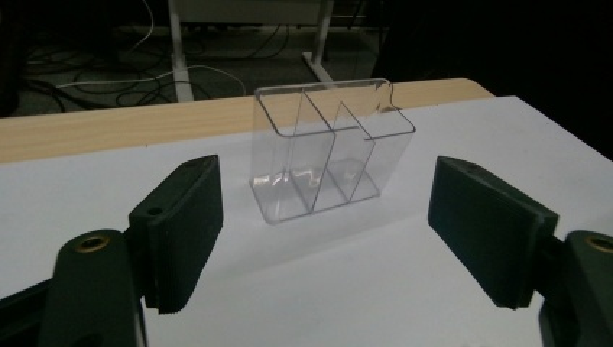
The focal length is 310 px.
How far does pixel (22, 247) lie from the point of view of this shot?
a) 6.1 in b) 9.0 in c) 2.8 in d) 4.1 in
b) 9.0 in

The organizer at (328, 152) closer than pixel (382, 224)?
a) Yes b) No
a) Yes

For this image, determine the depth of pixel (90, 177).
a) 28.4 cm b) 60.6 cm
a) 28.4 cm

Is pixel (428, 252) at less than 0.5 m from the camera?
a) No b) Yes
b) Yes

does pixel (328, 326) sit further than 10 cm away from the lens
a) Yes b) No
a) Yes

